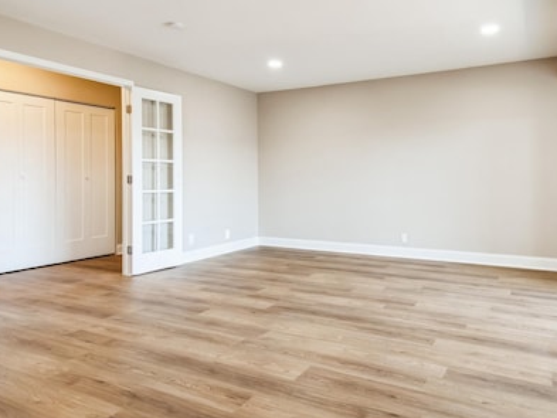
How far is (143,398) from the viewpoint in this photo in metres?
2.21

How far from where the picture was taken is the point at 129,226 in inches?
195

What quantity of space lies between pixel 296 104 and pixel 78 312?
410 centimetres

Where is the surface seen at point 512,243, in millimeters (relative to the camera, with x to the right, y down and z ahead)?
(2934, 433, 4499)

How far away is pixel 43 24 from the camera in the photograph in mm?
3984

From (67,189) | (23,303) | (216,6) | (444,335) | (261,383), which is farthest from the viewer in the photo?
(67,189)

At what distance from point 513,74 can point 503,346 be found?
11.5 ft

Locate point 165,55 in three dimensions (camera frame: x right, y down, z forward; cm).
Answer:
(-129, -181, 481)

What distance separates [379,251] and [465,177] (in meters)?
1.63

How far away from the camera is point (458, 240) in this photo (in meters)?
4.88

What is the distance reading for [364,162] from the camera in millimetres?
5627

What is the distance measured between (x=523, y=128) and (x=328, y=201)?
9.61 ft

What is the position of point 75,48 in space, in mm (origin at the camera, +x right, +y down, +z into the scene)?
(-2012, -1646, 4324)

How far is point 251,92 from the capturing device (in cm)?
653

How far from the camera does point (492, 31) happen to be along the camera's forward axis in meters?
3.42

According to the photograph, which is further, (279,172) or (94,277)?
(279,172)

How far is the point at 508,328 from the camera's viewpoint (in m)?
2.74

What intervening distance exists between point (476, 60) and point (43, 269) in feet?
19.6

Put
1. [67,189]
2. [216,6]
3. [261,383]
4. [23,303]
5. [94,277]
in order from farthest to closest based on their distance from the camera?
[67,189] > [94,277] > [23,303] > [216,6] > [261,383]

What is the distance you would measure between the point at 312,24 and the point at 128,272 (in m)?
3.50

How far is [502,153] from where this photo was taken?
4499mm

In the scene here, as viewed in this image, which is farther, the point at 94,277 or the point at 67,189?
the point at 67,189

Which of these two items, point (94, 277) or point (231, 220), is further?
point (231, 220)
